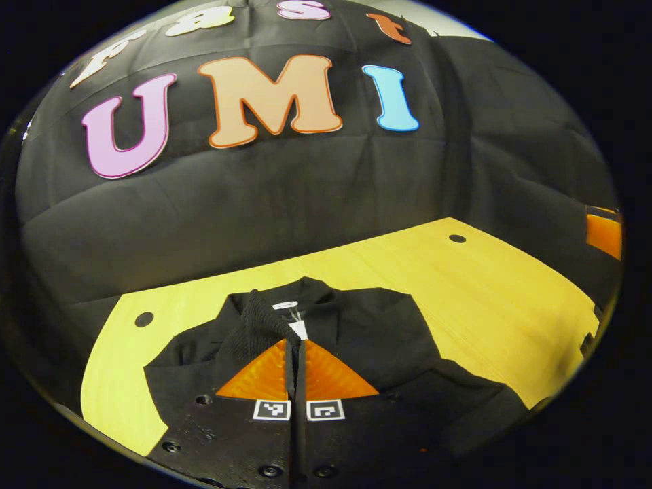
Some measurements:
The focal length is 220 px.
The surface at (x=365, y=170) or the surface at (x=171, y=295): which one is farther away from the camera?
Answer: The surface at (x=365, y=170)
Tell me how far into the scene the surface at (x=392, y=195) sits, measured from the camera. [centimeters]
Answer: 58.4 cm
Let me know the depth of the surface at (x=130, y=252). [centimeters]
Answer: 37.2 cm
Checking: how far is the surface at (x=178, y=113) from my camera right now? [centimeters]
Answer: 30.9 cm
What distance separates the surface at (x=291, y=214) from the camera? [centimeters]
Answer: 51.9 cm
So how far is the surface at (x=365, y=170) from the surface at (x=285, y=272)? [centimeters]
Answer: 36.0 cm
